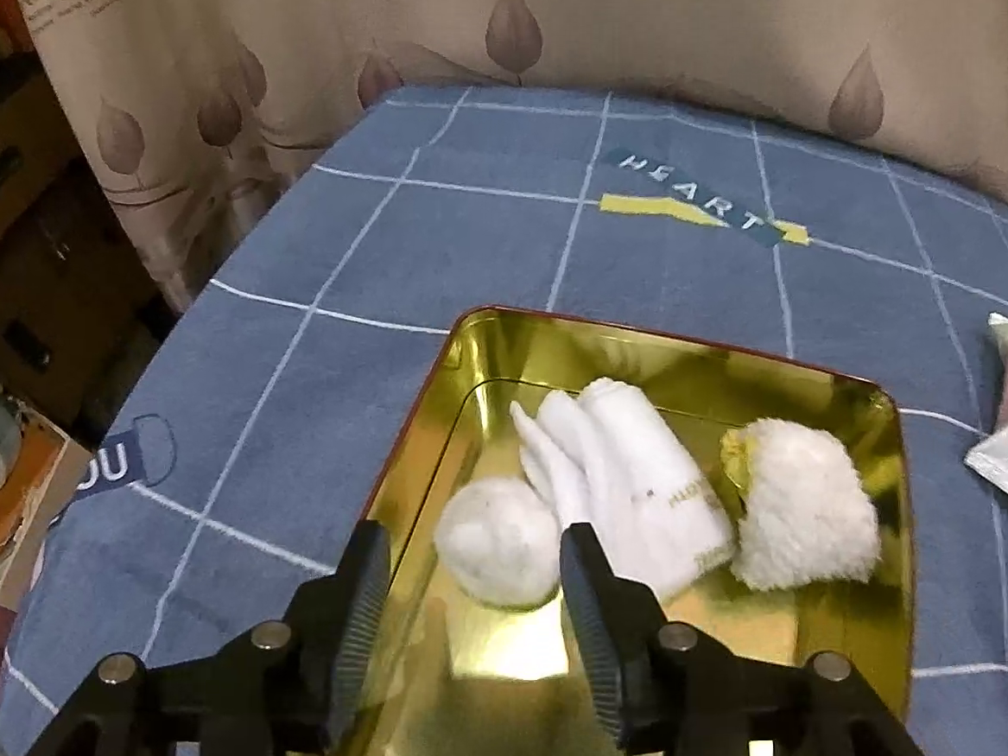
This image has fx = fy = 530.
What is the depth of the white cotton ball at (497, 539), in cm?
17.3
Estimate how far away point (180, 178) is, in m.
0.505
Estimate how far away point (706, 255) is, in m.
0.271
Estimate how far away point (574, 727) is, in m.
0.149
